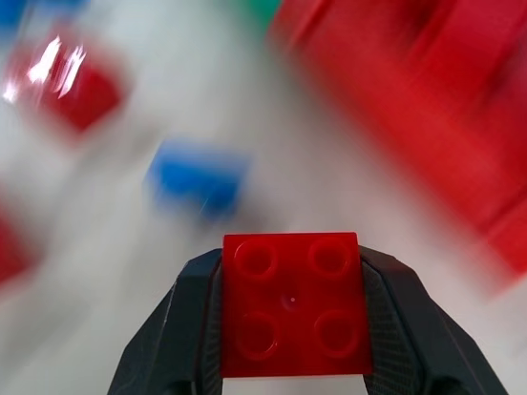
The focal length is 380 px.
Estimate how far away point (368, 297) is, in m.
0.079
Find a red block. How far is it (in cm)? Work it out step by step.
Position in the image: (294, 302)
Edge pixels: (293, 234), (296, 376)
Size in pixels = √((296 − 293)² + (376 − 234)²) = 142 px
Physical size ≈ 3.1 cm
Depth = focal length × physical size / size in pixels = 380 × 3.1 / 142 = 8.3 cm
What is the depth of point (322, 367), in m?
0.077
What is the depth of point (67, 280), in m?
0.136
